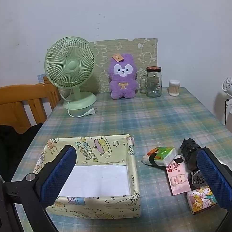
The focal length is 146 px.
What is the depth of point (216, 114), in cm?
98.2
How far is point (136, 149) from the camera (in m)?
0.408
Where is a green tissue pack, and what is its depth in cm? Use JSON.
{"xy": [160, 155], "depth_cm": 32.0}
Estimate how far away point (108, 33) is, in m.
0.664
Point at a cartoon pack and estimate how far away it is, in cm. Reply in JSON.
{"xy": [202, 200], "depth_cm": 22.2}
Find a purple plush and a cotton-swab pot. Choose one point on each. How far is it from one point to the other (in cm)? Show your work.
Purple plush: at (123, 79), depth ≈ 68.1 cm
Cotton-swab pot: at (174, 88), depth ≈ 70.9 cm
Gap in the image plane ≈ 25.7 cm
Depth gap = 70.9 - 68.1 = 2.8 cm
Straight-line distance = √(gap in the image plane² + depth gap²) = √(25.7² + 2.8²) = 25.9 cm
